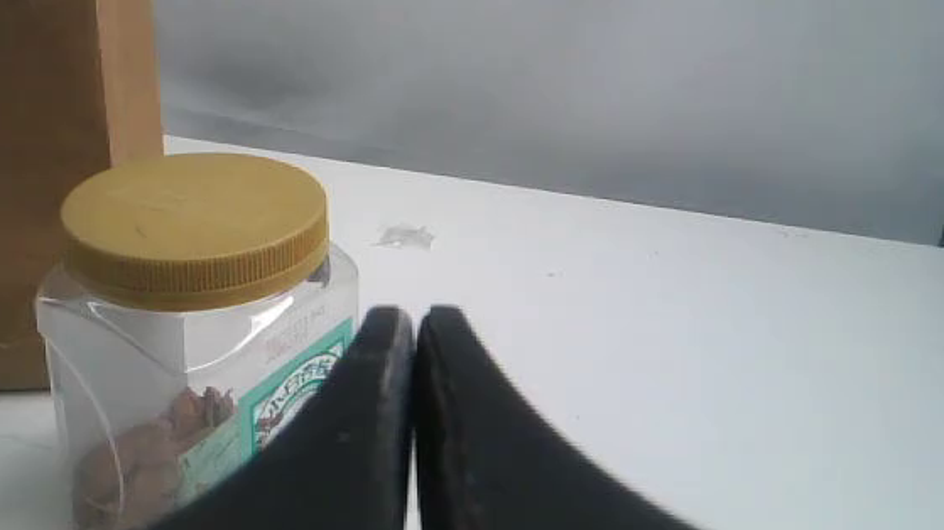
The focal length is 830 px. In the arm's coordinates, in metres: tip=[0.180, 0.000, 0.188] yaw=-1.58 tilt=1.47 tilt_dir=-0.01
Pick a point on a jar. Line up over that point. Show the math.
Jar: at (183, 331)
Going straight down, the gripper lands: below the picture
Error right in the picture ≈ -0.069 m
Error up in the picture ≈ 0.131 m
Picture right, in the arm's axes = (cos(yaw), sin(yaw)) = (cos(-1.58), sin(-1.58)) = (-0.009, -1.000)
Picture up, in the arm's axes = (-sin(yaw), cos(yaw)) = (1.000, -0.009)
Move = error right × picture right + error up × picture up = -0.069 × (-0.009, -1.000) + 0.131 × (1.000, -0.009) = (0.132, 0.068) m
Goal = tip + move = (0.180, 0.000) + (0.132, 0.068) = (0.312, 0.068) m
Length of the move = √(0.132² + 0.068²) = 0.148 m
Lined up already (within 0.02 m)? 0.148 ≥ 0.02, so no
